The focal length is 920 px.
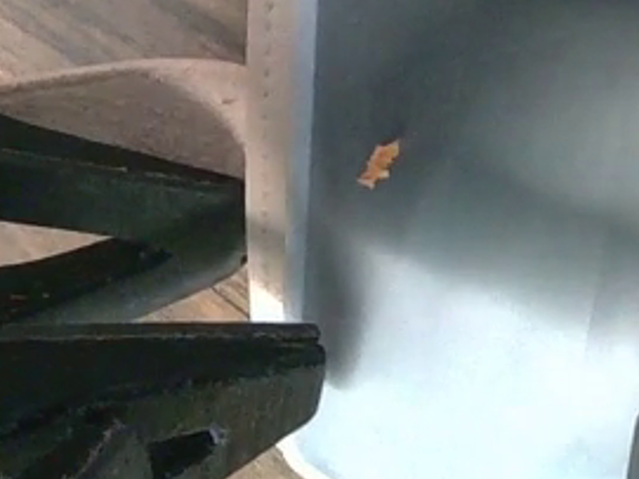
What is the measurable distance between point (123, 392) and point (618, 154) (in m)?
0.055

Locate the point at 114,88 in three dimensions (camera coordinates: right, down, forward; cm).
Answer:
(-2.9, -2.2, 13.1)

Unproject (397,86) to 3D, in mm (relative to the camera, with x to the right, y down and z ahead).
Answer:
(9, -17, 102)

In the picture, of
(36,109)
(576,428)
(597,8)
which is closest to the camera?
(597,8)

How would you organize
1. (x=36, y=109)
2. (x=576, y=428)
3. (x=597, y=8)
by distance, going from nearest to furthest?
(x=597, y=8) → (x=576, y=428) → (x=36, y=109)

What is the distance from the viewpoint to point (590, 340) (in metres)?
0.098

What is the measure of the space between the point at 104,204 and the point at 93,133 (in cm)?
1.3

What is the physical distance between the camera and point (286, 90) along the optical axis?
11.6 centimetres

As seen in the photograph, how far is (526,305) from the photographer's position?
102 mm

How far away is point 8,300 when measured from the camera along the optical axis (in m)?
0.134

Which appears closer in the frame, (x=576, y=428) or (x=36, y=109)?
(x=576, y=428)

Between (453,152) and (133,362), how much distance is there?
0.041 m

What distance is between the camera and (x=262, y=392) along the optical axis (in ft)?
0.370

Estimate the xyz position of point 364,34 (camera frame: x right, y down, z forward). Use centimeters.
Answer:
(0.5, -2.3, 10.3)

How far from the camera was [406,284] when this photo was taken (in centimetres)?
11.4

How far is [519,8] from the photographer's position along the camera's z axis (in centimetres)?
8.7

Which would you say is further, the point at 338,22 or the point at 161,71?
the point at 161,71

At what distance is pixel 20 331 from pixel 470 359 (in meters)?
0.051

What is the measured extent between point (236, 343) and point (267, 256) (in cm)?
2.4

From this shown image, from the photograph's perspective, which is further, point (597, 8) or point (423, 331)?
point (423, 331)

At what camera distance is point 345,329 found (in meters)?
0.126

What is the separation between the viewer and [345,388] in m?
0.132

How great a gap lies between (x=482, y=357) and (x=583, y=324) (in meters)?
0.016
